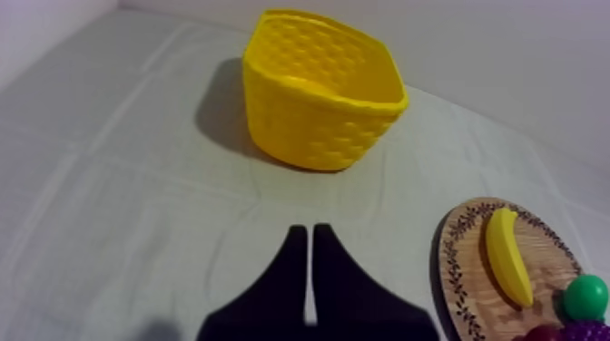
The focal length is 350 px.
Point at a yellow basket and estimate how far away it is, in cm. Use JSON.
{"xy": [318, 109], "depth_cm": 34.5}
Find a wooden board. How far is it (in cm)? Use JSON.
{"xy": [462, 246], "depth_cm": 39.4}
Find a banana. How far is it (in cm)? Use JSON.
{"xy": [508, 259], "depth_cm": 35.9}
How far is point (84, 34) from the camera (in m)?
0.509
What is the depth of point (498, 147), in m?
0.642
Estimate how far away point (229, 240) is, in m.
0.326
